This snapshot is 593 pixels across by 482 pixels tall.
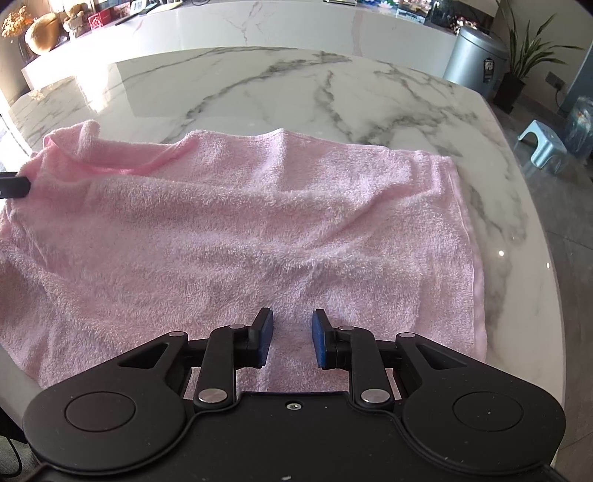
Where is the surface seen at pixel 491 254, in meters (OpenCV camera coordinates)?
(0.173, 0.005, 0.201)

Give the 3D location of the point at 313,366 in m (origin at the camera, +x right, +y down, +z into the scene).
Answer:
(0.009, 0.061, 0.136)

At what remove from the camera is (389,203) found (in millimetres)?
204

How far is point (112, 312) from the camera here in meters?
0.141

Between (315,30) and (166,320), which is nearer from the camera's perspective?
(166,320)

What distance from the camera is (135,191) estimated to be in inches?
6.67

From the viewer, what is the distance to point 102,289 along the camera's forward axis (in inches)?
5.82

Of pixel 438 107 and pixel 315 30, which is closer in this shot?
pixel 438 107

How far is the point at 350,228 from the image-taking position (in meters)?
0.173

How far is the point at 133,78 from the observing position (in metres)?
0.331

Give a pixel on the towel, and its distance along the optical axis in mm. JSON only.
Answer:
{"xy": [237, 229], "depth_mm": 170}

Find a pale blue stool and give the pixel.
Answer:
(543, 145)

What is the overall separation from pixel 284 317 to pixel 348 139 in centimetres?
19.0

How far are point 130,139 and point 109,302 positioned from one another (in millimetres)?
202

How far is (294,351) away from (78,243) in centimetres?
17.2

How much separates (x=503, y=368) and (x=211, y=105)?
1.267 feet

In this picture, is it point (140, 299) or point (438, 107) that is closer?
point (140, 299)

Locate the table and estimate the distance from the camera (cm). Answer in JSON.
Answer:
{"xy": [334, 93], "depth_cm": 29.6}

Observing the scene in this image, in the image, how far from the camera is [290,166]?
0.639 feet

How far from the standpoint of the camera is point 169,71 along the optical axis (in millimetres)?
332
